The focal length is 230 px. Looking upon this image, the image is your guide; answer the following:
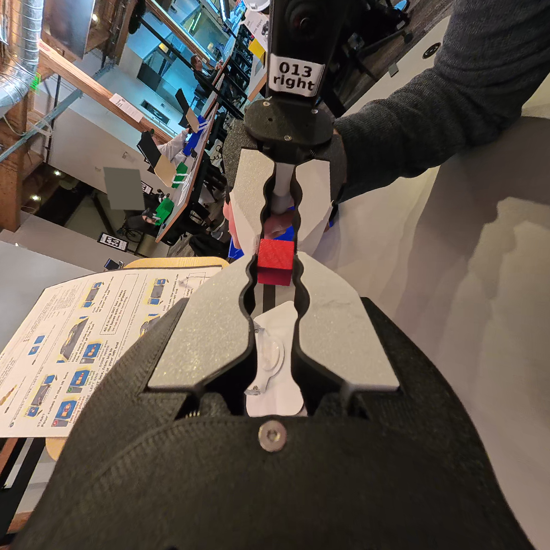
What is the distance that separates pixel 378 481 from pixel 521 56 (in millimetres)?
396

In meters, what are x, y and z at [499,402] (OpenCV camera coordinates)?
(0.233, 0.133, 0.239)

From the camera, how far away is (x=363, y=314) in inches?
3.35

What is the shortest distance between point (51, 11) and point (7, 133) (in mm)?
2079

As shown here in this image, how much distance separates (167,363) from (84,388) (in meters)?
0.408

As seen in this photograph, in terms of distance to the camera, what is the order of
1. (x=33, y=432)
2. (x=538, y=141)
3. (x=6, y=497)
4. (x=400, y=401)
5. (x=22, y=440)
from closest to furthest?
(x=400, y=401) → (x=538, y=141) → (x=33, y=432) → (x=6, y=497) → (x=22, y=440)

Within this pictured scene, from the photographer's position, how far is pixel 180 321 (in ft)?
0.267

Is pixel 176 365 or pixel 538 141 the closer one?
pixel 176 365

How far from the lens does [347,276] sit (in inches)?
17.48

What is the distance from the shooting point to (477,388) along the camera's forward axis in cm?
25.5

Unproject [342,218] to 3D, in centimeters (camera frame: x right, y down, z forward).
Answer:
(15.1, -12.6, 51.5)

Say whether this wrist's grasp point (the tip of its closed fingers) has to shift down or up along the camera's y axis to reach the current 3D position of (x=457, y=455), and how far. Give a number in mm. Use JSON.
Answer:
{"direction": "down", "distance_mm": 49}

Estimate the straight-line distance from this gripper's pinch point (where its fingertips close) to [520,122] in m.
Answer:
0.440

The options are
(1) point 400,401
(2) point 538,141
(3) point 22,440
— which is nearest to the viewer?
(1) point 400,401

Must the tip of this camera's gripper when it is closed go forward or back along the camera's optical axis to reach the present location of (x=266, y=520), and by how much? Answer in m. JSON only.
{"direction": "back", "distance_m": 0.104}

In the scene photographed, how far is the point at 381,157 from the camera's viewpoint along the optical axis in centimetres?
28.9

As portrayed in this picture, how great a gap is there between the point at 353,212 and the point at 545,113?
0.917ft

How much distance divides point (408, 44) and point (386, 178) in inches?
90.15

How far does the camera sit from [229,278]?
0.341 feet

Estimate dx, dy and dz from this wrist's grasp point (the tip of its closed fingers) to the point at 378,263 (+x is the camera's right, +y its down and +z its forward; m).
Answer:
(0.181, -0.010, 0.262)

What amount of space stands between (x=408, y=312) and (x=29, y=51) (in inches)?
192.88

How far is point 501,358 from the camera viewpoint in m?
0.250

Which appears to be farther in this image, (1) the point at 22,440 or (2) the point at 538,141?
(1) the point at 22,440

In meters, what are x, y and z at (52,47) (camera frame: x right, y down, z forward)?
(-3.424, -3.512, 3.556)

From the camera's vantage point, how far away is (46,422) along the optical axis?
327mm

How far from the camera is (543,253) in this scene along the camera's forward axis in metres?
0.257

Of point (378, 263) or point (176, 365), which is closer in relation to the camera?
point (176, 365)
